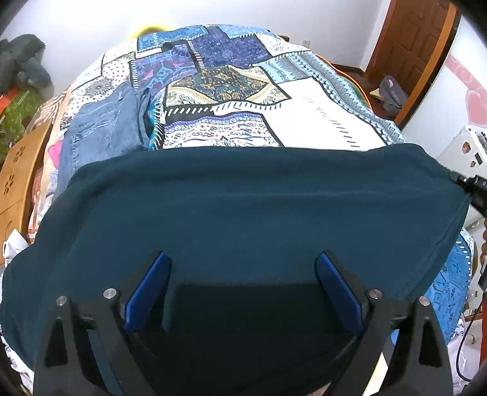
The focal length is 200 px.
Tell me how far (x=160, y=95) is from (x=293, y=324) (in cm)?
40.8

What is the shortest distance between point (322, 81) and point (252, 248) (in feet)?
1.382

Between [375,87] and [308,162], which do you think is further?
[375,87]

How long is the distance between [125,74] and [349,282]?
0.683 m

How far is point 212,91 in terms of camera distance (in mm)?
319

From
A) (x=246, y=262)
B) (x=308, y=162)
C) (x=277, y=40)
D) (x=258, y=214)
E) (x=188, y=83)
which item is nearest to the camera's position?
(x=246, y=262)

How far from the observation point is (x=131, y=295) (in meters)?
0.066

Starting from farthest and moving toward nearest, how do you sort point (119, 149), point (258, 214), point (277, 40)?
point (277, 40) → point (119, 149) → point (258, 214)

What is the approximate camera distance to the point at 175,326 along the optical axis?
9.6 centimetres

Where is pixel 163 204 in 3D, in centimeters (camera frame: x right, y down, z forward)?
(-6.4, 0.5, 14.8)

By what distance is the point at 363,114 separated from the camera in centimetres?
31.1

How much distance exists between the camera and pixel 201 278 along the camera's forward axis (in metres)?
0.118

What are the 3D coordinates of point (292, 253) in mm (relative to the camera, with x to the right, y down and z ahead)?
(34, 38, 129)

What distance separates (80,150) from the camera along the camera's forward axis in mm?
251

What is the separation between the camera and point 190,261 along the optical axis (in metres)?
0.124

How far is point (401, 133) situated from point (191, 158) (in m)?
0.378

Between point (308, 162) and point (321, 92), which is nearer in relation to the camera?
point (308, 162)

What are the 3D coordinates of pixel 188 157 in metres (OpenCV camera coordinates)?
(-0.051, -0.038, 0.175)

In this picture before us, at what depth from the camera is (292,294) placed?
112mm

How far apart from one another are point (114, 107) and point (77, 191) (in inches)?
9.35

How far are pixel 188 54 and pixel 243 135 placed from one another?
1.359 ft

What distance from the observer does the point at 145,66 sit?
439 mm

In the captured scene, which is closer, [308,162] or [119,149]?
[308,162]
